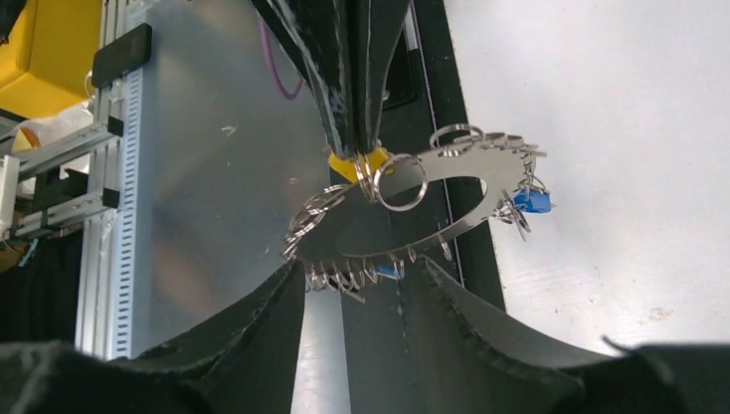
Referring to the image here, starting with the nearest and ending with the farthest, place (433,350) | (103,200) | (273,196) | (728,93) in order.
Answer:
(433,350) < (728,93) < (273,196) < (103,200)

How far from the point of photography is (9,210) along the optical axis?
0.734 meters

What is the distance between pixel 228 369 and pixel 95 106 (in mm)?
843

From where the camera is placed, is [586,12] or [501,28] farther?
[501,28]

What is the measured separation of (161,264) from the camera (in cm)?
58.9

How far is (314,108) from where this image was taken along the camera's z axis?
1.746 feet

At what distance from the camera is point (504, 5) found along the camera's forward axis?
45.5cm

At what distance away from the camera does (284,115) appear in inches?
21.64

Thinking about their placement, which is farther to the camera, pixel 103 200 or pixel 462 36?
pixel 103 200

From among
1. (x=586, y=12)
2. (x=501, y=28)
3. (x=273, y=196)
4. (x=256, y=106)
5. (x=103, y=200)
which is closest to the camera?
(x=586, y=12)

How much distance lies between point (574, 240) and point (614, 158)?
79 millimetres

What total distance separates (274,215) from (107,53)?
0.501 meters

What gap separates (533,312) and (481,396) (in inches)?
13.43

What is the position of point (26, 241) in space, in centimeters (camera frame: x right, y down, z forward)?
(-59.4, 6.0, 74.0)

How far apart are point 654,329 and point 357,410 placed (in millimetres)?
273

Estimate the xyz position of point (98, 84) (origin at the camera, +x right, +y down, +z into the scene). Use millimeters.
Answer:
(-469, -216, 751)

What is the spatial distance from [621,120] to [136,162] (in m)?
0.647

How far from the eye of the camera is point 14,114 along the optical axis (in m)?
2.131

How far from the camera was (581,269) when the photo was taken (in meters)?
0.367

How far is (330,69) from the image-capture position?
0.405 ft

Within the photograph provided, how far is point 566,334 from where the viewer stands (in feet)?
1.181

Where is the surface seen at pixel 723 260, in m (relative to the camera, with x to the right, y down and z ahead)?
(0.274, 0.041, 0.327)

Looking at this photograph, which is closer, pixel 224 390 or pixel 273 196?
pixel 224 390
